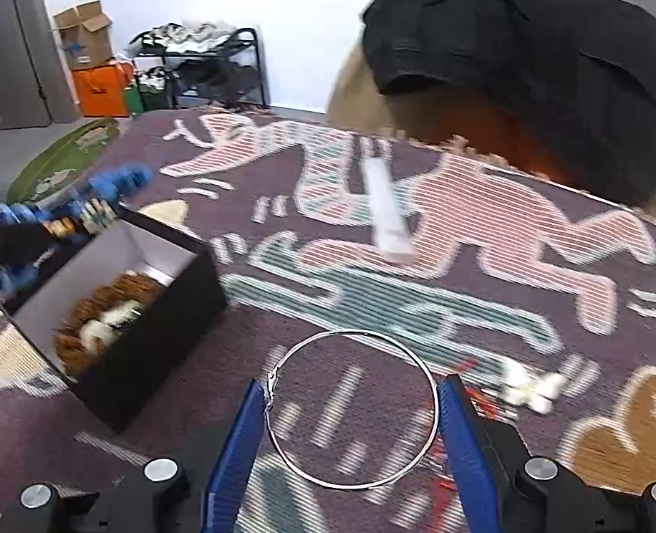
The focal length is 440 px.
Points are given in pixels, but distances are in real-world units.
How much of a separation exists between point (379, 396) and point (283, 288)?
10.5 cm

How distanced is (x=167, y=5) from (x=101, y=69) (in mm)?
611

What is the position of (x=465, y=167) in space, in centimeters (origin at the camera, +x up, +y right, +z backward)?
(8.6, 11.8, -36.1)

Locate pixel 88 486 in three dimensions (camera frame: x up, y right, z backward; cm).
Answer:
(-12.8, -14.3, -20.7)

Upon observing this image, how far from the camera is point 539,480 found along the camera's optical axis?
0.068 m

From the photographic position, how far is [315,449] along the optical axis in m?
0.225

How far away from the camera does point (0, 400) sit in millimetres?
246

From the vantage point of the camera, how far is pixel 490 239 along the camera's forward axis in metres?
0.330

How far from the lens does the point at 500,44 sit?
1.502ft

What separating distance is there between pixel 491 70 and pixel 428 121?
4.17 inches

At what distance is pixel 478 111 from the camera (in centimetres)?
51.4

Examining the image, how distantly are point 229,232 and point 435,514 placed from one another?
260 millimetres

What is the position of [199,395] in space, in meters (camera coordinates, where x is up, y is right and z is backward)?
(-0.078, -0.079, -0.252)

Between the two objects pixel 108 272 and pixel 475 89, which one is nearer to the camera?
pixel 108 272

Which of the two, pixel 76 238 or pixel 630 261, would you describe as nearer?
pixel 76 238

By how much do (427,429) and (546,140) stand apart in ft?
1.367

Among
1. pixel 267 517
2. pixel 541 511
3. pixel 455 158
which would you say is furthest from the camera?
pixel 455 158

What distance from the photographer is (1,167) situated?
83.74 inches

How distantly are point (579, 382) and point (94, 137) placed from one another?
256.0 cm

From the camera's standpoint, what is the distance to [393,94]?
51.2cm

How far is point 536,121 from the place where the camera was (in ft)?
1.596

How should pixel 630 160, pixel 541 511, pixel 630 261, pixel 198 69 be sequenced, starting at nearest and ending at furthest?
pixel 541 511
pixel 630 261
pixel 630 160
pixel 198 69

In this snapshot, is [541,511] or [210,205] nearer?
[541,511]
